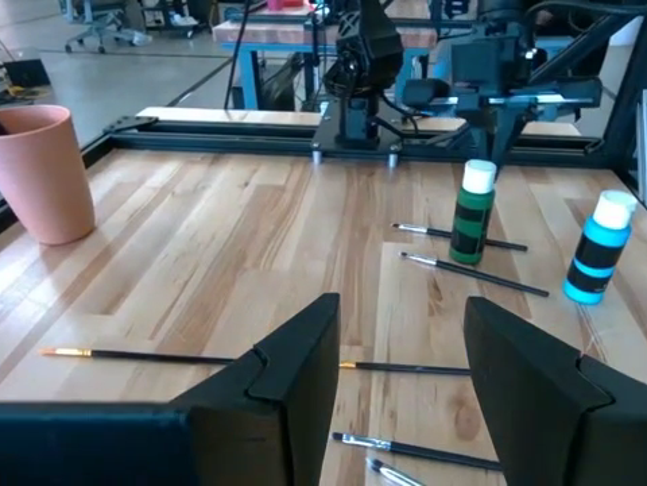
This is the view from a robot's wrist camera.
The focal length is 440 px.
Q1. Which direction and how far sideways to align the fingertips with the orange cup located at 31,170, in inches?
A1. Left 12.4 inches.

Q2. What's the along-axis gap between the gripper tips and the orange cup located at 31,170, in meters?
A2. 0.294 meters.

